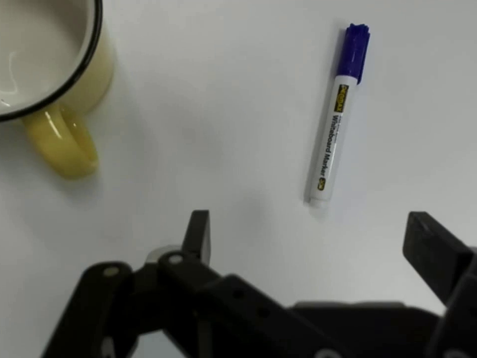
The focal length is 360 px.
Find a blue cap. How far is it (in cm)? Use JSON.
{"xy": [357, 33], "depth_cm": 24.7}
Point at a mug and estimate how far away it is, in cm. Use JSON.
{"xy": [17, 56], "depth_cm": 20.8}
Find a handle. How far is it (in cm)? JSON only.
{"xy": [59, 135], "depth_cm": 15.7}
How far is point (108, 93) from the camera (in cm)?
22.7
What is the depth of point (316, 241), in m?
0.268
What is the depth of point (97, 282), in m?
0.103
